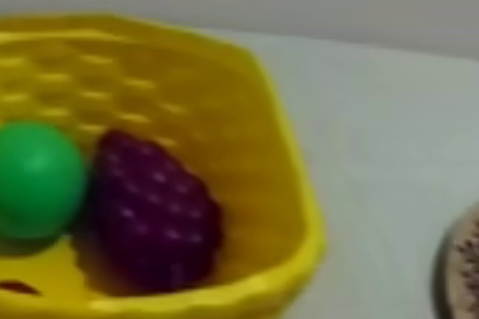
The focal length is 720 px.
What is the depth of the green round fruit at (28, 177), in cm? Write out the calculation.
Physical span: about 6.8 cm
Edge pixels: (1, 243), (50, 125)
Span in pixels = sqrt((50 - 1)^2 + (243 - 125)^2) = 128 px
Distance = focal length * physical span / span in pixels = 720 * 6.8 / 128 = 38.2 cm
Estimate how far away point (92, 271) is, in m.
0.372
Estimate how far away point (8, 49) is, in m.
0.376
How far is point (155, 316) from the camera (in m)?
0.229
